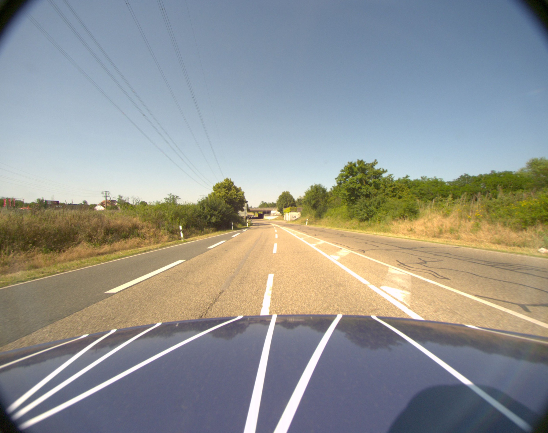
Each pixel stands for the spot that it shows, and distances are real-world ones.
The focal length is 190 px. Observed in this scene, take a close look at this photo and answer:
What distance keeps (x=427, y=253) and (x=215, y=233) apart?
751 inches

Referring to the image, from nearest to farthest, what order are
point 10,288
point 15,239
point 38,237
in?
1. point 10,288
2. point 15,239
3. point 38,237

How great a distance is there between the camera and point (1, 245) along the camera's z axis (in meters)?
7.55

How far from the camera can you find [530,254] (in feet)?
24.2

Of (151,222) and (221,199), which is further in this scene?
(221,199)

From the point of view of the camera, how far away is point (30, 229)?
28.9 ft

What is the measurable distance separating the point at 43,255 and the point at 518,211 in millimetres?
22656

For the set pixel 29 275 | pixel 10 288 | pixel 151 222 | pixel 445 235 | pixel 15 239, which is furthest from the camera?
pixel 151 222

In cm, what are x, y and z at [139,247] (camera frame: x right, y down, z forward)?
(-856, 181, 1212)

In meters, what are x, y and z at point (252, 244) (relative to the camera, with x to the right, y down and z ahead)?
(-1.37, 1.58, 11.61)

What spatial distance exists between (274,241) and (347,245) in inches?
179

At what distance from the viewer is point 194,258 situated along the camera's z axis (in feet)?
26.7

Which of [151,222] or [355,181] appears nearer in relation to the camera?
[151,222]

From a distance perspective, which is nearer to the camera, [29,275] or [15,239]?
[29,275]

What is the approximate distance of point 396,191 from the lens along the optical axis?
1568 inches

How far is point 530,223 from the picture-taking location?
28.7ft

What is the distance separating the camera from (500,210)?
10.7 meters

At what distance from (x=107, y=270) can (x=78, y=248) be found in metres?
4.56

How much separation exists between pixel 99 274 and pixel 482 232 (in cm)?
1765

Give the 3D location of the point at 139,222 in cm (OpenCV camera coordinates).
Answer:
(-1067, 34, 1515)

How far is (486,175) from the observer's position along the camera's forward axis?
112 ft

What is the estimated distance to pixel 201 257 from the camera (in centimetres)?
852

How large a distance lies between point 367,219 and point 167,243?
1990 cm
